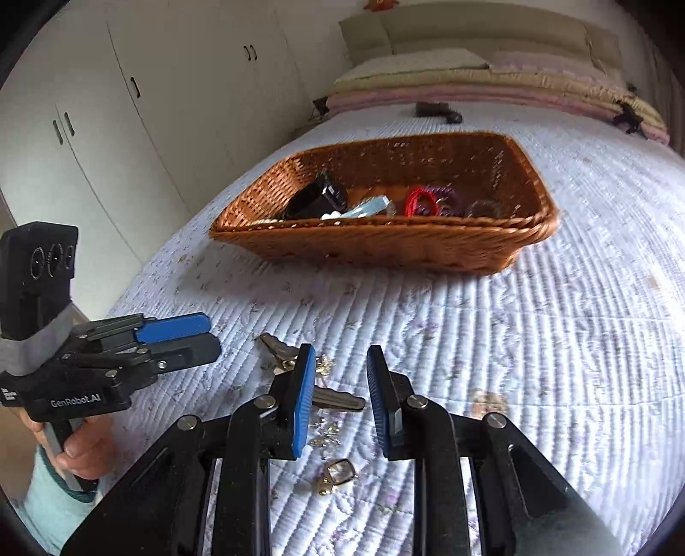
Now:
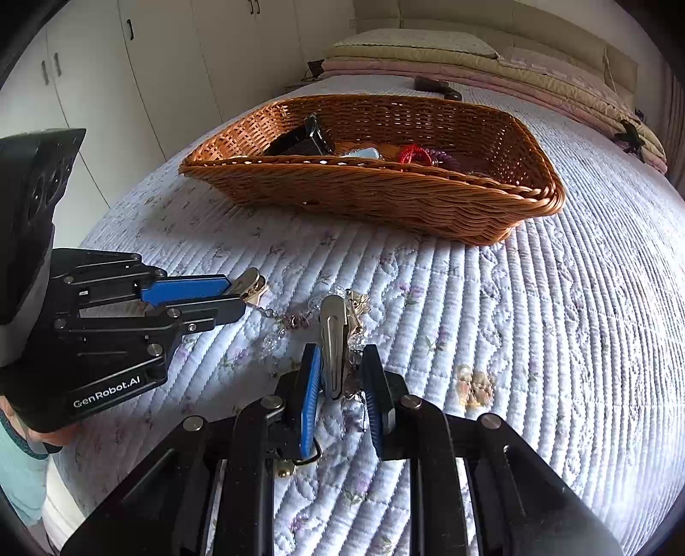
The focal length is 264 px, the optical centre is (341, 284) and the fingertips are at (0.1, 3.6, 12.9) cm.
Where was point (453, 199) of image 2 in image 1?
[454, 242]
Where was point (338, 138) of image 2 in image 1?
[351, 185]
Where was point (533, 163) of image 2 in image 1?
[527, 187]
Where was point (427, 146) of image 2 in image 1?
[433, 182]
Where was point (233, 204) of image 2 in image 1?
[262, 260]
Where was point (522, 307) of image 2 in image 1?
[531, 327]
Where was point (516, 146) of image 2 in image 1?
[513, 169]
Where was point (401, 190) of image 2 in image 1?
[408, 240]
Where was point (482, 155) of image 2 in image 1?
[484, 181]
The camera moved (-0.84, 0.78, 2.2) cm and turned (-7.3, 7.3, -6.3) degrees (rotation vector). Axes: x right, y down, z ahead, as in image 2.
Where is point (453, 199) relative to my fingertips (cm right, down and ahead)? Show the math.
Same point in image 1: (454, 242)
Lens distortion: too large to triangulate
Depth by eye: about 12.0 cm
Right of the camera: about 5.6 cm
Down from the camera: about -4.3 cm
Offset = (right, down, depth) - fingertips = (5.6, -4.3, 12.0) - (0.1, 3.6, 12.9) = (5.5, -7.9, -0.9) cm
Is that point where the fingertips would close? no
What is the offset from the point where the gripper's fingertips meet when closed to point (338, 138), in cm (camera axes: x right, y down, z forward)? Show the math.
Same point in image 1: (351, 185)
Lens distortion: too large to triangulate
Depth by eye: about 27.6 cm
Right of the camera: about -0.4 cm
Down from the camera: about -17.2 cm
Offset = (right, down, depth) - fingertips = (-0.4, -17.2, 27.6) - (0.1, 3.6, 12.9) = (-0.5, -20.8, 14.7) cm
Is that point where the fingertips would close? no
